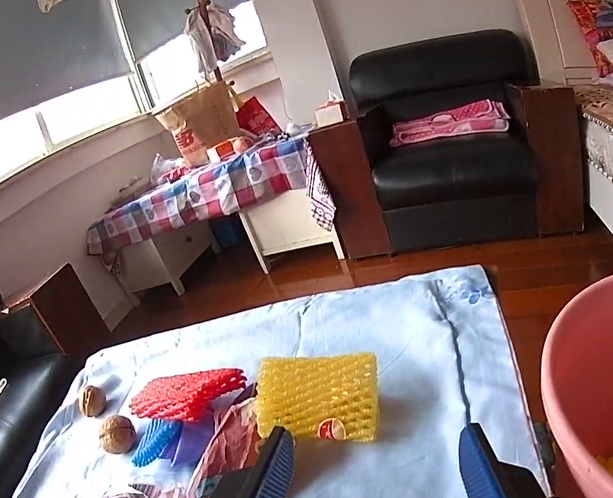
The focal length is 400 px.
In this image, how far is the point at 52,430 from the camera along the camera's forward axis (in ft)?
1.239

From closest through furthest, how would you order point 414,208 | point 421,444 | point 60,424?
point 421,444
point 60,424
point 414,208

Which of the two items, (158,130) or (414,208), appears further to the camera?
(158,130)

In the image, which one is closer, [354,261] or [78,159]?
[354,261]

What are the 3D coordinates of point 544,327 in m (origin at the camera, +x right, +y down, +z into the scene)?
(0.614, 0.184, 0.893)

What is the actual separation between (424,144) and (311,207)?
0.475 metres

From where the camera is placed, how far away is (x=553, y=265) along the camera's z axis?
110.0 cm

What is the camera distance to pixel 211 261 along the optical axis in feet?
7.239

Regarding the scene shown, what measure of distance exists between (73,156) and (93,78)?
574 millimetres

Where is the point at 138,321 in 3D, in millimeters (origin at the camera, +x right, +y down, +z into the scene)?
(-872, 328, 1916)

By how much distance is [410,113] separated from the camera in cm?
162.7

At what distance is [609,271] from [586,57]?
103.9 centimetres

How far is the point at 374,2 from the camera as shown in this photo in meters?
1.697

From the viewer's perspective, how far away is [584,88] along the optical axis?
48.46 inches

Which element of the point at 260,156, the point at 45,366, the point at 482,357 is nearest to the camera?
the point at 482,357

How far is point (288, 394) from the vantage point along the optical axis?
0.245m

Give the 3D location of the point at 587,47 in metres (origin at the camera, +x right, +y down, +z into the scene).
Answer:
(1.128, -0.976, 1.278)

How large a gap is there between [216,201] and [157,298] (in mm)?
780

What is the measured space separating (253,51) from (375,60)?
706 millimetres

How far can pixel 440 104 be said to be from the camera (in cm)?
157.3

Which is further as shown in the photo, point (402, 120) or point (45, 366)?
point (402, 120)

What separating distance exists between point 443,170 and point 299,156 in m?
0.515

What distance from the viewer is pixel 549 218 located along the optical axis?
47.39 inches
